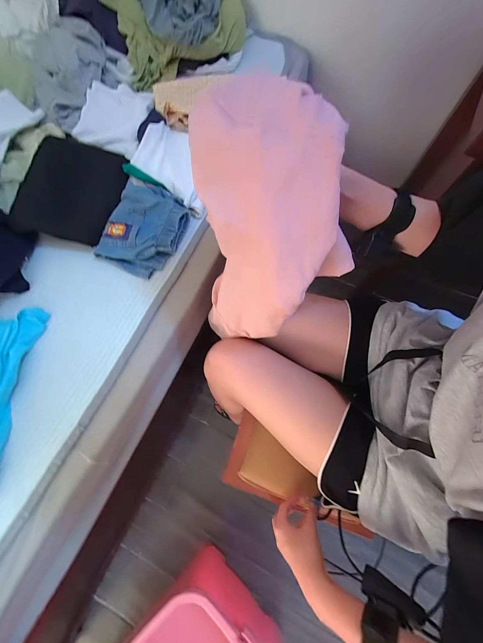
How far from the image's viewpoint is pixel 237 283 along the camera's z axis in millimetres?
348

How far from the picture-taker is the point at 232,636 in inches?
21.22

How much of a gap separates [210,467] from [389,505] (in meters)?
0.69

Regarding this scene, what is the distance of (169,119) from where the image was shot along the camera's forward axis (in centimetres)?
59.1

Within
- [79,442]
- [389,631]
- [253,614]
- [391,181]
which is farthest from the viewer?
[391,181]

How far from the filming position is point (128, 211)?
1.734 feet

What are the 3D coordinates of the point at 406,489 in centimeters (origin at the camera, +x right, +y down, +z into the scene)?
(21.6, 22.1, 33.8)

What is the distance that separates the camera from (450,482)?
257 mm

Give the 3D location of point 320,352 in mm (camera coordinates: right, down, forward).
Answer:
(144, 57, 470)

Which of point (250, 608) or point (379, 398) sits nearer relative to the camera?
point (379, 398)

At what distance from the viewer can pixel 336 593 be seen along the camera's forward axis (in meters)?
0.33

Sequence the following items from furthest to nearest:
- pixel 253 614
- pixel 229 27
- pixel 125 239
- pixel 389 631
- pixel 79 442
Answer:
pixel 253 614 → pixel 229 27 → pixel 125 239 → pixel 79 442 → pixel 389 631

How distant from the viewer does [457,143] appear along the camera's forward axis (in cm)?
68.0

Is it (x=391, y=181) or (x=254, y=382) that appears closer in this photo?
(x=254, y=382)

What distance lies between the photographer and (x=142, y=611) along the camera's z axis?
79.1cm

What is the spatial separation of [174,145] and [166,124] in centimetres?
6.4

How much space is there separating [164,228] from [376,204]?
36.6 centimetres

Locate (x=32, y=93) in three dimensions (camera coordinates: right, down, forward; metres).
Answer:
(-0.491, -0.536, 0.605)

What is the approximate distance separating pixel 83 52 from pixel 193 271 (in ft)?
1.83

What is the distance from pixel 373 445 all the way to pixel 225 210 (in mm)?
389

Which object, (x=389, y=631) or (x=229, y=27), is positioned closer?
(x=389, y=631)

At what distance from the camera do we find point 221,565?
31.37 inches

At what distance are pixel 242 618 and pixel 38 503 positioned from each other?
0.72 meters
